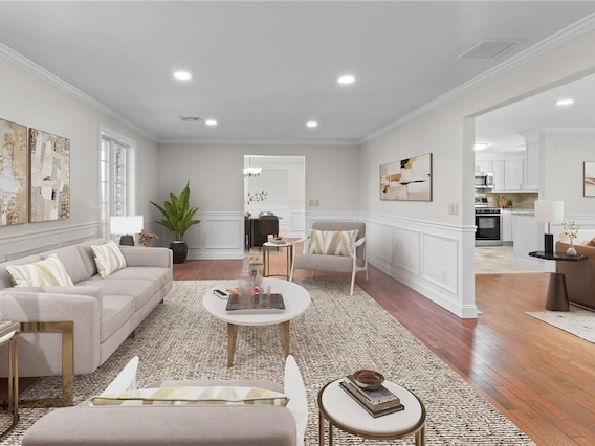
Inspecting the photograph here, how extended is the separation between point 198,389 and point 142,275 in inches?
115

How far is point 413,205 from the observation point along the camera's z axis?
5279mm

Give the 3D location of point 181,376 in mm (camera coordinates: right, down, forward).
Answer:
(-783, 1037, 2569)

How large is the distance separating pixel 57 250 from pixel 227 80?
221 cm

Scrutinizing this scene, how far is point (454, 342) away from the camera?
3300 millimetres

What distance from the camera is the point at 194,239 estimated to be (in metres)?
7.44

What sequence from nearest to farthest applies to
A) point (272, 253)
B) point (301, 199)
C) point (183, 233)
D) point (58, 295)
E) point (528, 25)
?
point (58, 295)
point (528, 25)
point (183, 233)
point (272, 253)
point (301, 199)

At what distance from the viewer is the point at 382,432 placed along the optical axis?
4.16 ft

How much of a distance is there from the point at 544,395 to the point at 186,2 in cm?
321

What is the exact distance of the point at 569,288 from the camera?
4.51 metres

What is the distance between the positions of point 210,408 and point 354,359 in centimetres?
221

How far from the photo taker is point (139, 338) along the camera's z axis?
324 centimetres

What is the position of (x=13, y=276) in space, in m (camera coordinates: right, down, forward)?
(-1.90, 0.36, 2.50)

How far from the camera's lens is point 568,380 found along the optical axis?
2620 mm

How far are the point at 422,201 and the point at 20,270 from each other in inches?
169

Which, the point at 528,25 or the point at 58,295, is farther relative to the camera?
the point at 528,25

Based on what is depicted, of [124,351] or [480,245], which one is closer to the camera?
[124,351]

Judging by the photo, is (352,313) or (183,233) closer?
(352,313)

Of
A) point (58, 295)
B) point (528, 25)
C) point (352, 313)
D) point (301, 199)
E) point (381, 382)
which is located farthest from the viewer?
point (301, 199)

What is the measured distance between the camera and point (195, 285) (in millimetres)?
5222

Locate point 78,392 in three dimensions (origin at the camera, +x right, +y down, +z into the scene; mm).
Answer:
(-1364, 1051, 2339)

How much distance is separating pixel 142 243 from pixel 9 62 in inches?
110

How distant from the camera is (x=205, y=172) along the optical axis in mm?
7389
